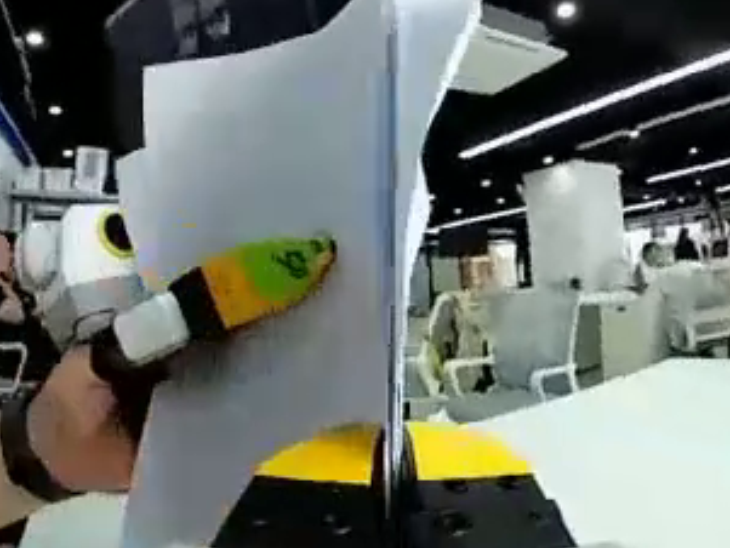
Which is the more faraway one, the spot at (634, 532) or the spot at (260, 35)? spot at (260, 35)
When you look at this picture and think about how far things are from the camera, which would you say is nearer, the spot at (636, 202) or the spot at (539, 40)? spot at (539, 40)
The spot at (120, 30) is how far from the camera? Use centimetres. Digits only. 94
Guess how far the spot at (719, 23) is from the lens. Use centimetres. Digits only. 295
